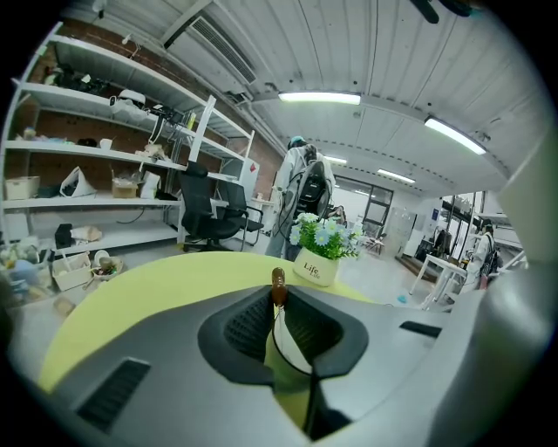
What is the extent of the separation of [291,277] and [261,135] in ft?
13.584

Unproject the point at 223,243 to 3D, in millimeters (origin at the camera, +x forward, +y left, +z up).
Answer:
(2210, 945, -377)

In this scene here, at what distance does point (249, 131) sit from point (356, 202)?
4.399m

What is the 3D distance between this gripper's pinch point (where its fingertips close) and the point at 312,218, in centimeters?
24.9

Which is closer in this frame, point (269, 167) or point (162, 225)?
point (162, 225)

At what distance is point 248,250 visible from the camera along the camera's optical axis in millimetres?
2237

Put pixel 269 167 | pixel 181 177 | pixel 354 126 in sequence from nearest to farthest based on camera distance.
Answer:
pixel 181 177, pixel 354 126, pixel 269 167

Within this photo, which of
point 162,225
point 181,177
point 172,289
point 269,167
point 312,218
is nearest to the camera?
point 172,289

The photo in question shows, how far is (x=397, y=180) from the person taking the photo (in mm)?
3939

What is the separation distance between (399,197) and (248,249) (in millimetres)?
5883

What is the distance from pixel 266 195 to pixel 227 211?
10.373 ft

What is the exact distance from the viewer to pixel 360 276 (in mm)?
2375

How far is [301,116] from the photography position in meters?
2.726

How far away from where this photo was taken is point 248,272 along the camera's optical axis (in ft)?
1.044

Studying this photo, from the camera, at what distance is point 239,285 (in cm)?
26.4

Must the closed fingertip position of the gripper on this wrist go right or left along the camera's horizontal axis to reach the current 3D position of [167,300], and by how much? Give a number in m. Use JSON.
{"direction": "left", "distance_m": 0.192}

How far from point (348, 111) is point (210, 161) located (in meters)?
2.972

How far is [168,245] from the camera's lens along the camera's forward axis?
1537 mm

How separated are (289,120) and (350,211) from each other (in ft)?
12.563

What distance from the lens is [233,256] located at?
0.372 metres

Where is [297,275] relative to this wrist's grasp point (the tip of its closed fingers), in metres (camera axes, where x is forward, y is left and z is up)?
(0.243, -0.048, -0.097)

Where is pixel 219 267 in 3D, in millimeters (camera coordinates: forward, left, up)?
(305, 145, -115)

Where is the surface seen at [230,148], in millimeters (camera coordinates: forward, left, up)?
(2670, 1055, 1641)

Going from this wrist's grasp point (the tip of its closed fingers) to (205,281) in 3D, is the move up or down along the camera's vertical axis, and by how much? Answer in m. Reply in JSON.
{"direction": "down", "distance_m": 0.073}

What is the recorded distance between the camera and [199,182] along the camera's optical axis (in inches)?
59.50

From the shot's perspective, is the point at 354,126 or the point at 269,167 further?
the point at 269,167

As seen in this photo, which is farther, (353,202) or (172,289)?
(353,202)
